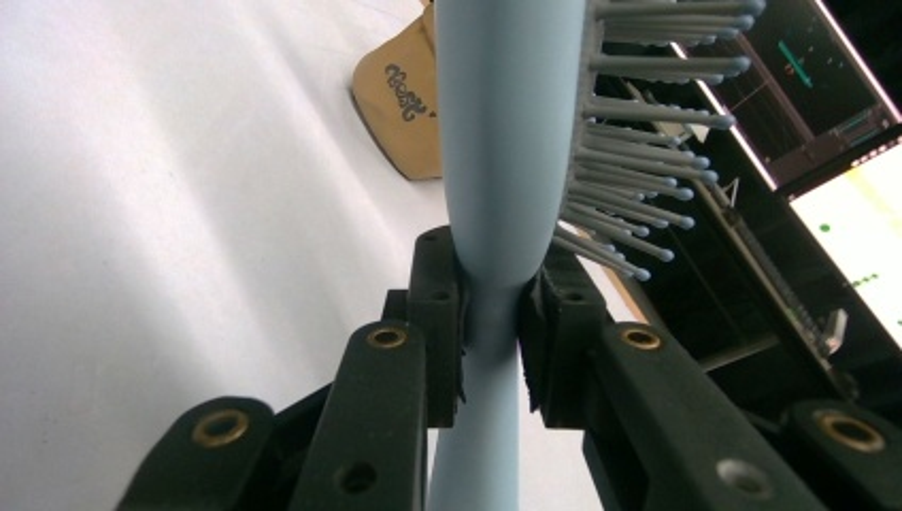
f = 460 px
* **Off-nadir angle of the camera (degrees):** 60
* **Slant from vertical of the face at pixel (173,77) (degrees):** 90
